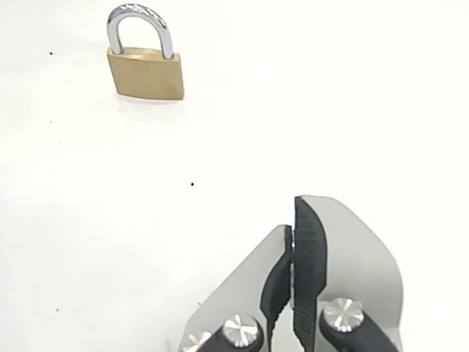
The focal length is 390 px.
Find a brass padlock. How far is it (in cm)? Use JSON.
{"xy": [141, 72], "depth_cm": 25.4}
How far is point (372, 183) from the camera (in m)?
0.252
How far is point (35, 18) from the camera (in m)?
0.306
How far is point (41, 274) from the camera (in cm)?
19.6
